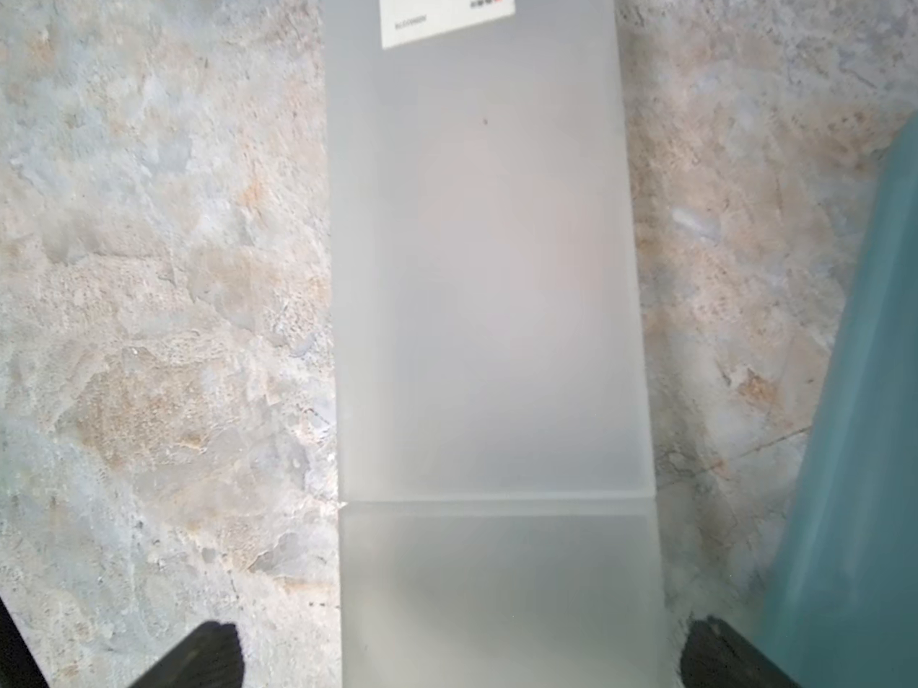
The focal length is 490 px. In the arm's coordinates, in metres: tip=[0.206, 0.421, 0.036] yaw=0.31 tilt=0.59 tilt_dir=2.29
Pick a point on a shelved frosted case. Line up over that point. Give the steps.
Shelved frosted case: at (501, 561)
Spot straight below the gripper: (477, 604)
Offset right in the image ≈ 0.005 m
Offset up in the image ≈ 0.010 m
Image right, in the arm's axes = (cos(yaw), sin(yaw)) = (cos(0.31), sin(0.31)) = (0.952, 0.305)
Image up, in the arm's axes = (-sin(yaw), cos(yaw)) = (-0.305, 0.952)
Move = offset right · image right + offset up · image up = 0.005 · (0.952, 0.305) + 0.010 · (-0.305, 0.952) = (0.002, 0.011) m
New position = tip + move = (0.206, 0.421) + (0.002, 0.011) = (0.208, 0.432) m
Distance to move = √(0.002² + 0.011²) = 0.011 m
Lined up before the move (within 0.02 m)? 0.011 < 0.02, so yes
